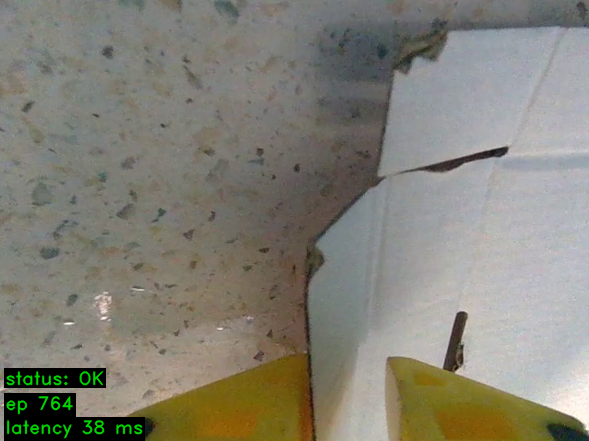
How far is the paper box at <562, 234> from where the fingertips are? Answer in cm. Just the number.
7.9
